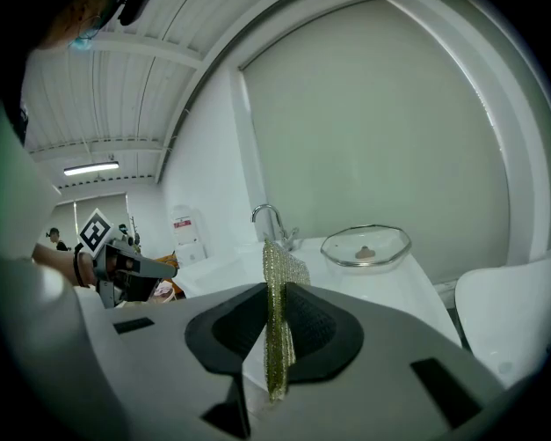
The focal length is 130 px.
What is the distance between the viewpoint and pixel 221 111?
94.2 cm

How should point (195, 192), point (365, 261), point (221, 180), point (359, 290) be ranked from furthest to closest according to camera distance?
point (195, 192) → point (221, 180) → point (365, 261) → point (359, 290)

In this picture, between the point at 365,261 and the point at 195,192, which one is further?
the point at 195,192

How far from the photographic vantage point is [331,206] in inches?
28.06

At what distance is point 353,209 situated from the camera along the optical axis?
64.3 cm

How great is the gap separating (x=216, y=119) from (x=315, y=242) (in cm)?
135.3

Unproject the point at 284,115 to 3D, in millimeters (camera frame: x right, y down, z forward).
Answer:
(60, -739, 787)

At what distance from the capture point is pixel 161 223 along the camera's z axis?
3.361 meters

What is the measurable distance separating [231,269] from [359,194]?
0.798 metres

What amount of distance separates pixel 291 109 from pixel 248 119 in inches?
16.40

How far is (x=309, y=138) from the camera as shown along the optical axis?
2.356 feet

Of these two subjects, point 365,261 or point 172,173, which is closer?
point 365,261

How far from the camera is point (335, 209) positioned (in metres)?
0.704

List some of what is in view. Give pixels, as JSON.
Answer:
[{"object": "lid", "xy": [366, 246]}]

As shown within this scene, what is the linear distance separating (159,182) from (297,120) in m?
4.644

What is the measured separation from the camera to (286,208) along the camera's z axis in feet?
2.957

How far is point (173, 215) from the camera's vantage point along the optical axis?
1385 millimetres

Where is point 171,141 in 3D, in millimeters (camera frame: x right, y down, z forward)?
(-2058, -1552, 1989)
